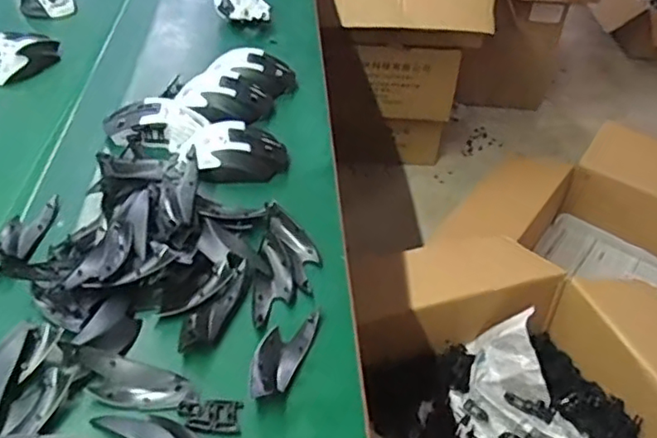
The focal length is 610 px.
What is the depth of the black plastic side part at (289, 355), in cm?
47.9
